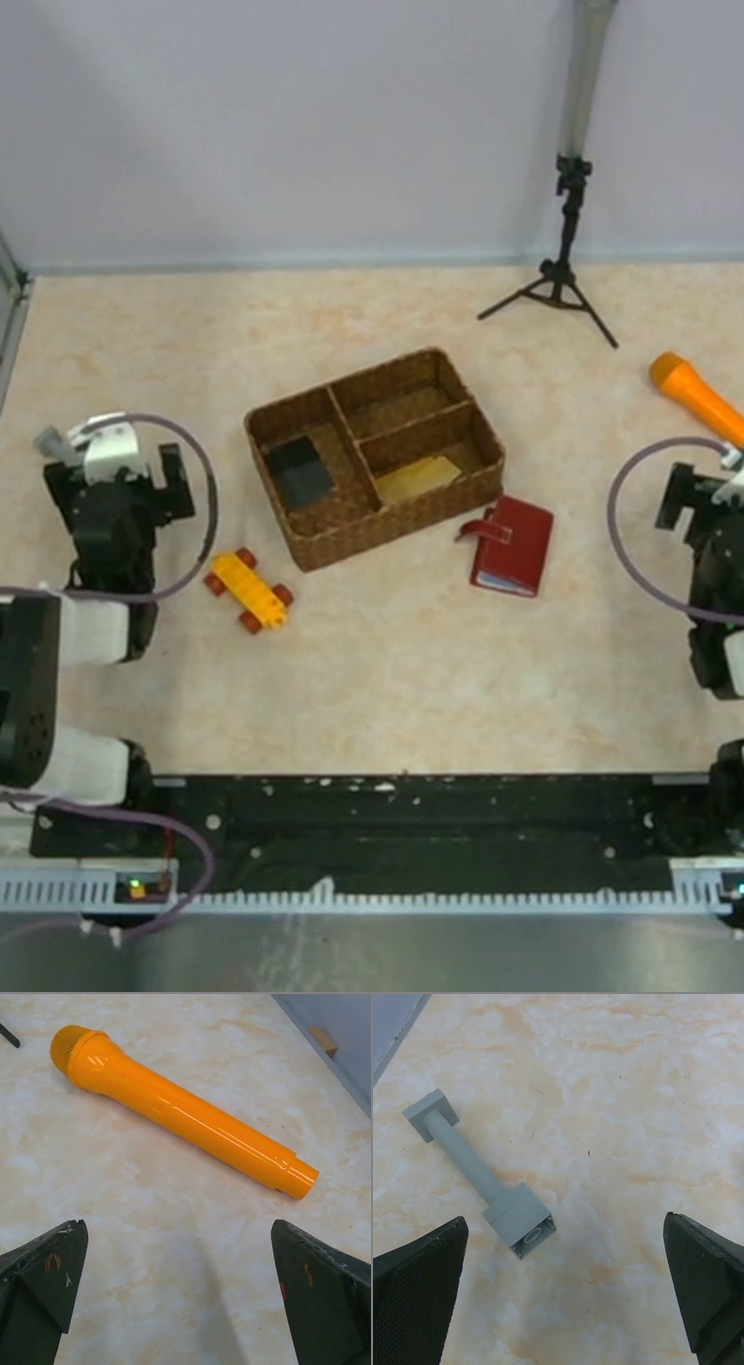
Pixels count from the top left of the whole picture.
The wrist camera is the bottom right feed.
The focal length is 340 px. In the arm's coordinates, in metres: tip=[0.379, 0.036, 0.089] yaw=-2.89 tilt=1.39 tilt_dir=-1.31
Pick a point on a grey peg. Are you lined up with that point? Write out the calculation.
Grey peg: at (480, 1176)
Going straight down, the gripper lands at: (577, 1266)
Offset right in the picture ≈ -0.062 m
Offset up in the picture ≈ 0.053 m
Picture right, in the arm's axes = (cos(yaw), sin(yaw)) = (cos(-2.89), sin(-2.89)) = (-0.969, -0.249)
Picture up, in the arm's axes = (-sin(yaw), cos(yaw)) = (0.249, -0.969)
Move = offset right * picture right + offset up * picture up = -0.062 * (-0.969, -0.249) + 0.053 * (0.249, -0.969) = (0.073, -0.036) m
Target = tip + move = (0.379, 0.036) + (0.073, -0.036) = (0.452, 0.000) m
Length of the move = sqrt(0.073^2 + (-0.036)^2) = 0.081 m
Lined up (within 0.02 m)? 0.081 >= 0.02, so no
